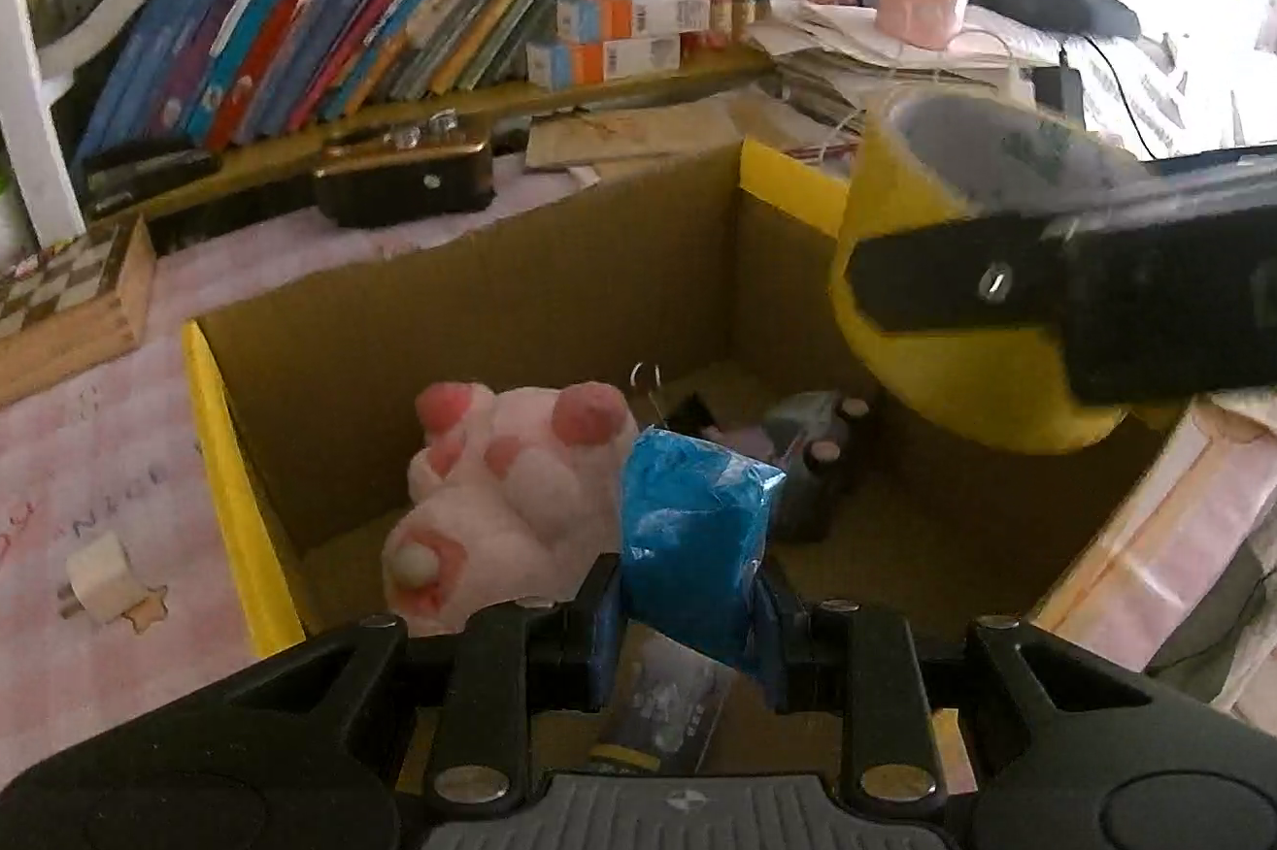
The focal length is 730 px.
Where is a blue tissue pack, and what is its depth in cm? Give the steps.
Location: (696, 534)
Opposite edges: (682, 644), (707, 442)
Size in the image = √((707 - 682)² + (644 - 442)²) = 204 px
True size ≈ 3.9 cm
Depth = focal length · true size / size in the image = 730 · 3.9 / 204 = 14.0 cm
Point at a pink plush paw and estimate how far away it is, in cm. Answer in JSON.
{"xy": [507, 495], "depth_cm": 21.1}
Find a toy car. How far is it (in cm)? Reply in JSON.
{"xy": [813, 456], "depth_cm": 25.9}
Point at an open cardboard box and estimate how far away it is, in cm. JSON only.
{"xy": [478, 301], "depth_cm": 25.9}
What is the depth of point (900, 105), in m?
0.151
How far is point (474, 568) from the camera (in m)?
0.199
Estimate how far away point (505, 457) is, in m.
0.216
